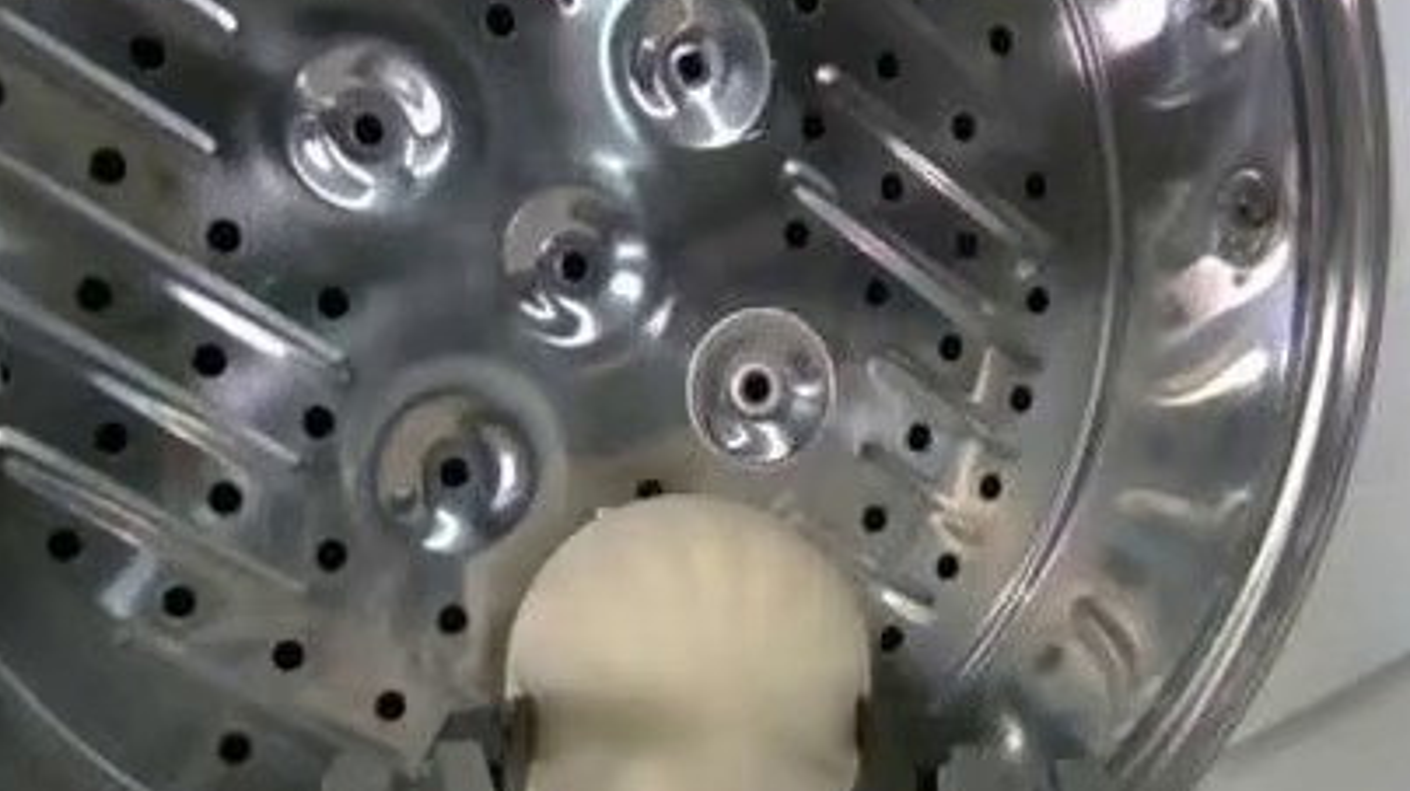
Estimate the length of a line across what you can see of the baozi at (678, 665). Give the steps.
Real size ≈ 7.3 cm
Opposite edges: (509, 665), (869, 665)
Apparent size = 869 - 509 = 360 px
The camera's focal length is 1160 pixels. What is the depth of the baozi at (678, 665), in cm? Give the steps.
Depth = focal length * real size / apparent size = 1160 * 7.3 / 360 = 23.5 cm
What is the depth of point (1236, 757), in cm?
51.7
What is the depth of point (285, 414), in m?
0.234
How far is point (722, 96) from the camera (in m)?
0.256
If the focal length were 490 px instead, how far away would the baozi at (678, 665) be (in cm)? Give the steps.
Depth = focal length * real size / apparent size = 490 * 7.3 / 360 = 9.9 cm
